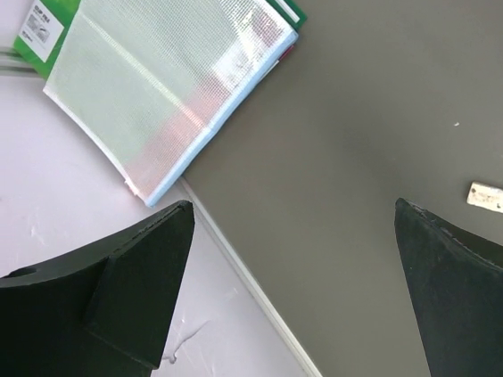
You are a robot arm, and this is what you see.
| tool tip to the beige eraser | 24.7cm |
